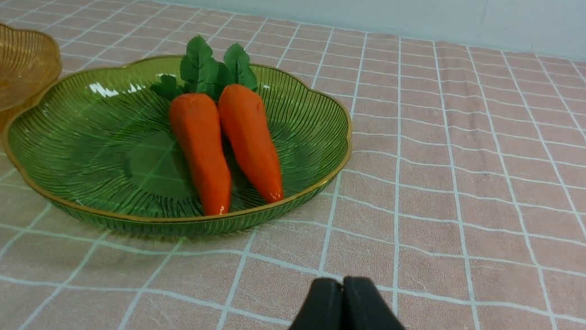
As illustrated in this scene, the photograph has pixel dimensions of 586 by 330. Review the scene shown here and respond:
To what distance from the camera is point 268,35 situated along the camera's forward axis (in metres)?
0.683

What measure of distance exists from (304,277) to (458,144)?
0.753 ft

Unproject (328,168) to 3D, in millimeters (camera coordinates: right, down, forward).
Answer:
(27, 3, 382)

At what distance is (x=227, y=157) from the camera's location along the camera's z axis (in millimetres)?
416

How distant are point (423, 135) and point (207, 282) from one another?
0.264 meters

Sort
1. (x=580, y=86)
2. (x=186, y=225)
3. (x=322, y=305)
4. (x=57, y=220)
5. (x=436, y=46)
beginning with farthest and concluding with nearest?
(x=436, y=46) → (x=580, y=86) → (x=57, y=220) → (x=186, y=225) → (x=322, y=305)

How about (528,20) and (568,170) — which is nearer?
(568,170)

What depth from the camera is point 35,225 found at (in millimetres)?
347

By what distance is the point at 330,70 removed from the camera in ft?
1.964

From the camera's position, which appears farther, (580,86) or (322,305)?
(580,86)

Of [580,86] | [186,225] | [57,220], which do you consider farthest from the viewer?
[580,86]

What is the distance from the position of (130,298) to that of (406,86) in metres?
0.391

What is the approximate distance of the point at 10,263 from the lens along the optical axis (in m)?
0.317

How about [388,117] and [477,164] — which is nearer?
[477,164]

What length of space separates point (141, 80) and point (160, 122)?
0.042 m

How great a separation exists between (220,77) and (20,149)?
17.3 centimetres

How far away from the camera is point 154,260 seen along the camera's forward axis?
0.324 meters

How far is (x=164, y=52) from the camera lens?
606 mm

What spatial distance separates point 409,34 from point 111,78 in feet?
1.426

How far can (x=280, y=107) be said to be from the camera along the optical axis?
0.462 metres

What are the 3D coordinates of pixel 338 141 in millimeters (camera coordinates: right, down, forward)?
(36, -19, 407)

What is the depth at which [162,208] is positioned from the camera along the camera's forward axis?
0.370 metres

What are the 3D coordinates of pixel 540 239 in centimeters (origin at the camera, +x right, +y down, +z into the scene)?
(18.0, 5.4, 36.3)
